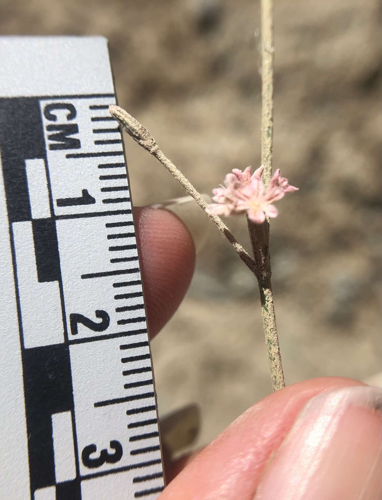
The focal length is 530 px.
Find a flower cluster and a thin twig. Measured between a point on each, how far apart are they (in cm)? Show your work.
Flower cluster: at (249, 194), depth: about 3.9 cm
Thin twig: at (178, 176), depth: about 4.4 cm
Gap in the image plane: about 0.6 cm
Depth gap = 4.4 - 3.9 = 0.5 cm
Total distance = sqrt(gap in the image plane^2 + depth gap^2) = sqrt(0.6^2 + 0.5^2) = 0.8 cm
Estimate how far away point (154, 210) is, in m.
0.06
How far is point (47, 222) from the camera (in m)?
0.05
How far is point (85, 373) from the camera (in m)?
0.05
